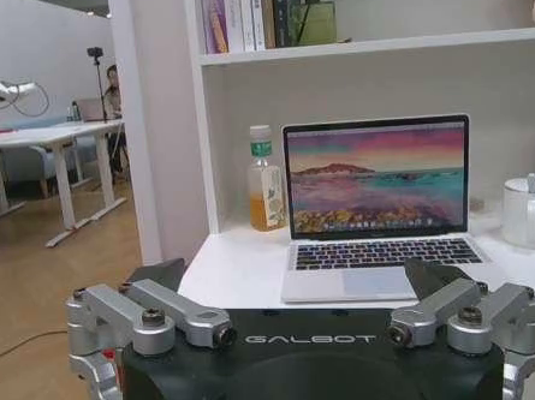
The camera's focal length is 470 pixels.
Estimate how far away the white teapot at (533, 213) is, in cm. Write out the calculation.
True size: about 12.1 cm
Opposite edges: (533, 173), (533, 249)
Apparent size = 249 - 173 = 76 px
Distance = focal length * true size / apparent size = 470 * 12.1 / 76 = 74.8 cm
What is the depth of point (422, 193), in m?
0.786
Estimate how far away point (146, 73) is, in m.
1.136
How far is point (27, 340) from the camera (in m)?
2.049
